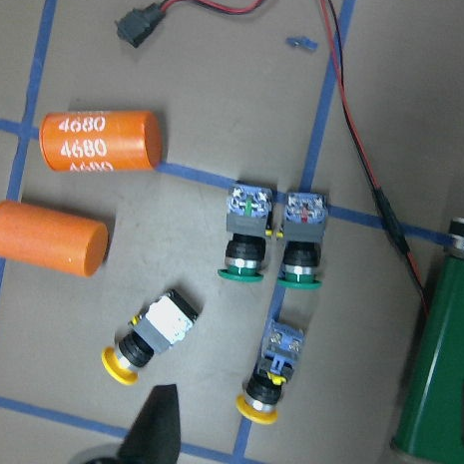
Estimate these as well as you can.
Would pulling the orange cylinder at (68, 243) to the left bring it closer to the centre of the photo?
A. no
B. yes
A

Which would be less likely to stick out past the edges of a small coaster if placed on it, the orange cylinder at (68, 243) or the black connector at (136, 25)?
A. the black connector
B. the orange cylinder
A

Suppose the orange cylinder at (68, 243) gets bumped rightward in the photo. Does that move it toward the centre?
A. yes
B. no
A

